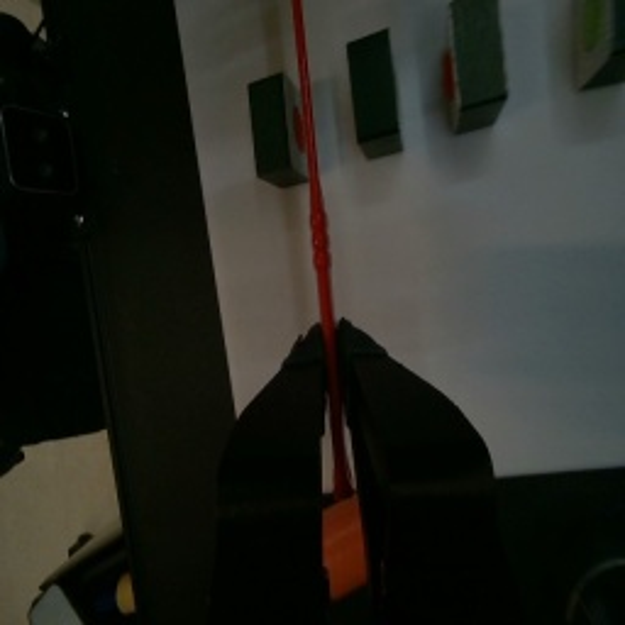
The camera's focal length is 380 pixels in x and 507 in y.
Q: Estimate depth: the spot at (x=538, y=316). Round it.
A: Maybe 20cm.
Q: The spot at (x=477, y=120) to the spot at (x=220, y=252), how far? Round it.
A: They're about 16cm apart.
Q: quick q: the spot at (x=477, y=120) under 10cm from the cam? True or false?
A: false
